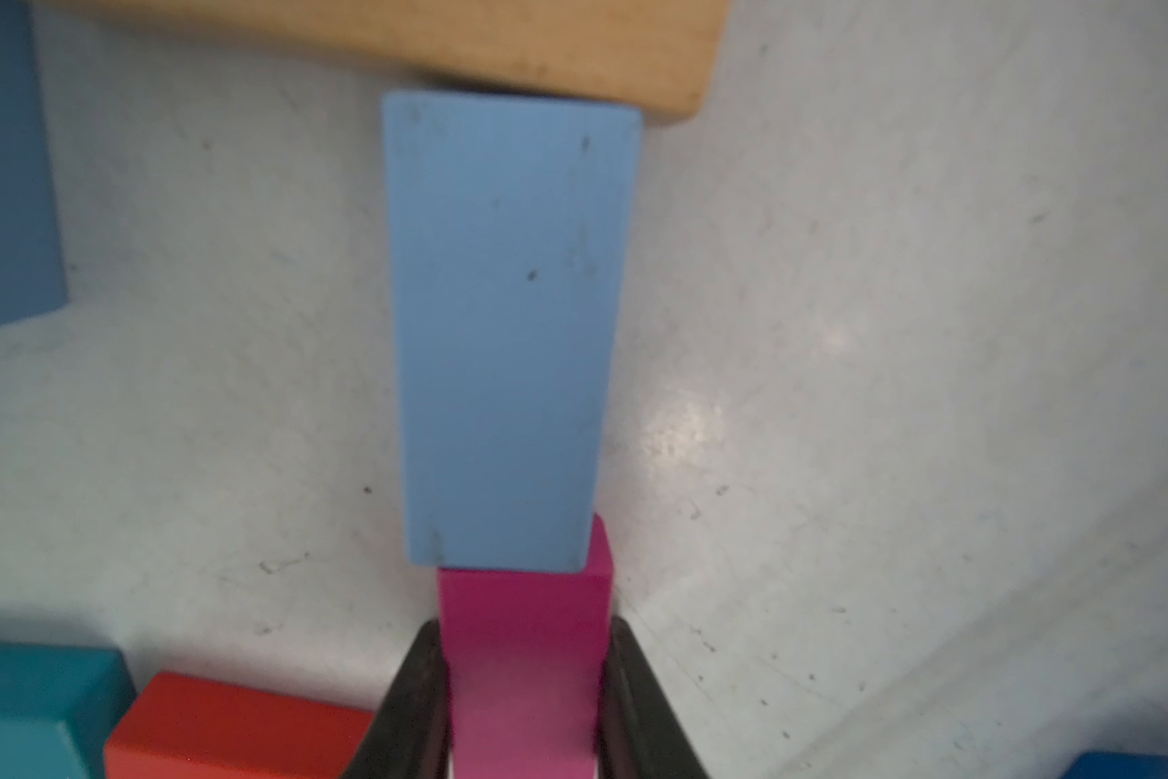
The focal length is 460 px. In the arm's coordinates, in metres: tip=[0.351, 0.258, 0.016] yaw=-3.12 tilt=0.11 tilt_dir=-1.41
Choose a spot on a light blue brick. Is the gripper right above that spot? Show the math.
Light blue brick: pixel (503, 330)
Spot straight below the gripper: (533, 646)
Offset right in the picture: about -0.005 m
Offset up in the picture: about 0.066 m
Picture right, in the arm's axes = (cos(yaw), sin(yaw)) = (cos(-3.12), sin(-3.12)) = (-1.000, -0.022)
Picture up, in the arm's axes = (-sin(yaw), cos(yaw)) = (0.022, -1.000)
Move = offset right * picture right + offset up * picture up = -0.005 * (-1.000, -0.022) + 0.066 * (0.022, -1.000) = (0.006, -0.066) m
Goal = tip + move = (0.351, 0.258) + (0.006, -0.066) = (0.357, 0.192) m
Length of the move = sqrt(0.006^2 + (-0.066)^2) = 0.066 m
Lined up (within 0.02 m)? 0.066 >= 0.02, so no
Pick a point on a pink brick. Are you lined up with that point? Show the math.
Pink brick: pixel (525, 655)
Spot straight below the gripper: (533, 646)
Offset right in the picture: about -0.002 m
Offset up in the picture: about 0.012 m
Picture right, in the arm's axes = (cos(yaw), sin(yaw)) = (cos(-3.12), sin(-3.12)) = (-1.000, -0.022)
Picture up, in the arm's axes = (-sin(yaw), cos(yaw)) = (0.022, -1.000)
Move = offset right * picture right + offset up * picture up = -0.002 * (-1.000, -0.022) + 0.012 * (0.022, -1.000) = (0.002, -0.012) m
Goal = tip + move = (0.351, 0.258) + (0.002, -0.012) = (0.353, 0.246) m
Length of the move = sqrt(0.002^2 + (-0.012)^2) = 0.012 m
Lined up (within 0.02 m)? 0.012 < 0.02, so yes
